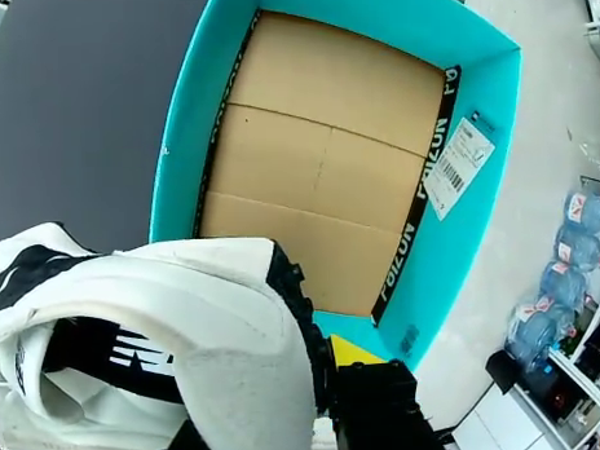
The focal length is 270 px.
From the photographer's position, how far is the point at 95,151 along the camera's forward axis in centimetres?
30.0

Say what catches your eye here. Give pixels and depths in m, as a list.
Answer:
- teal shoebox (199, 113): 0.218 m

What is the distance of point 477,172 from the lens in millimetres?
231

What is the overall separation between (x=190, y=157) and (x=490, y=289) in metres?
1.82

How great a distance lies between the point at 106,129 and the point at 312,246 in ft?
1.11

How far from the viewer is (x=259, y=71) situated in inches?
11.66

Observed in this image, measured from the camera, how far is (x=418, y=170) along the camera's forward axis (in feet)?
1.14

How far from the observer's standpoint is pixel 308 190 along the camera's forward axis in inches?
13.45

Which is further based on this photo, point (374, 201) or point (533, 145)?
point (533, 145)

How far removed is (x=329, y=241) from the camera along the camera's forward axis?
0.36 m

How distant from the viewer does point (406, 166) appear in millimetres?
344

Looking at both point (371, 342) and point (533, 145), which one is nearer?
point (371, 342)

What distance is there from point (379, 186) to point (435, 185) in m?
0.07

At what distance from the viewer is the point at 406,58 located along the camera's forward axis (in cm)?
29.9

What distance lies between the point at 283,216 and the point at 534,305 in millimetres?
2111

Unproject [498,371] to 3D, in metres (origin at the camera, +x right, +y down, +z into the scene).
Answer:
(1.547, 1.130, 1.464)

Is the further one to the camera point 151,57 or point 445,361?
point 445,361

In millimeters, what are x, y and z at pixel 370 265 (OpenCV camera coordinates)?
(100, 58, 375)
